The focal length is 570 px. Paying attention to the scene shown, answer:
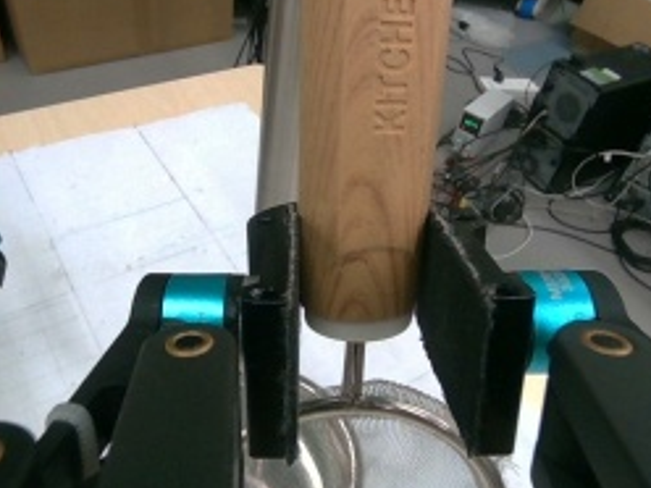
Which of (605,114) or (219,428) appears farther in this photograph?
(605,114)

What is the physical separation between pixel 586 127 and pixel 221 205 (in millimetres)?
1326

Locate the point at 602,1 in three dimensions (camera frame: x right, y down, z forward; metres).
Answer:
(1.141, -1.005, 2.370)

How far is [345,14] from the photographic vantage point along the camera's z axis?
0.277 feet

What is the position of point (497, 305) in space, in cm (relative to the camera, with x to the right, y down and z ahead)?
(2.2, 0.8, 7.3)

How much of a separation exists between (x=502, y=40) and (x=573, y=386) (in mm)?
2686

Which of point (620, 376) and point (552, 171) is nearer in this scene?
point (620, 376)

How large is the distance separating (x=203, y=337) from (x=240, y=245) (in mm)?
447

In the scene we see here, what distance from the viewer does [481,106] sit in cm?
177.8

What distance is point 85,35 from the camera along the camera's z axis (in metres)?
1.784

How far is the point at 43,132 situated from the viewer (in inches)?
23.88

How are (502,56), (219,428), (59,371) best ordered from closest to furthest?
(219,428) < (59,371) < (502,56)

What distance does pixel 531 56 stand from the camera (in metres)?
2.411

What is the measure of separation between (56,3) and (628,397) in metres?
1.957

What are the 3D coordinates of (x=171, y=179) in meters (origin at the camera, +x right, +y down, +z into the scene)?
(-0.153, -0.064, 0.560)

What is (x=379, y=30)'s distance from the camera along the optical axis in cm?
8.5

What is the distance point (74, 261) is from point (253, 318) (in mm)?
443

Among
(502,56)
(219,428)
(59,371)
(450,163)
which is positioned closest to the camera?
(219,428)

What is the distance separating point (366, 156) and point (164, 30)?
2070 millimetres

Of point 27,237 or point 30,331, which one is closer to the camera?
point 30,331

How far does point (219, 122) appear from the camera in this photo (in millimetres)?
639

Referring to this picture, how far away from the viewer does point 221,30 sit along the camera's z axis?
82.17 inches

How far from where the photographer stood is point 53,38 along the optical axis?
1.727 meters
